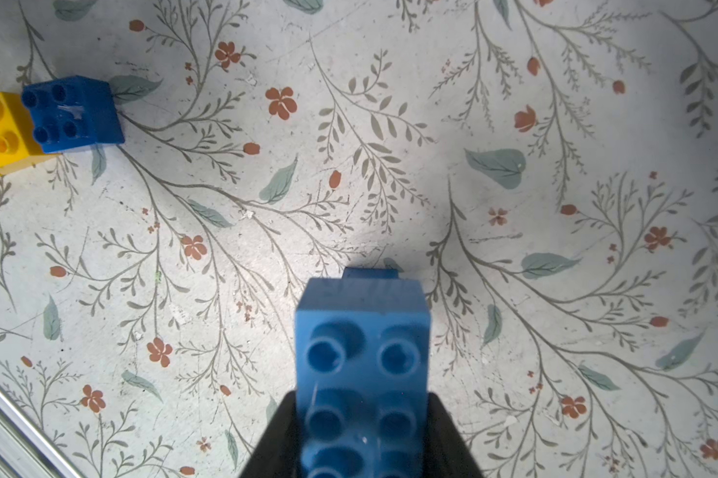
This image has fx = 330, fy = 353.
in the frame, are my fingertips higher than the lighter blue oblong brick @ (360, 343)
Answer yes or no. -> No
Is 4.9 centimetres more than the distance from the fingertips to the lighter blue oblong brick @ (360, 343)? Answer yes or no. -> Yes
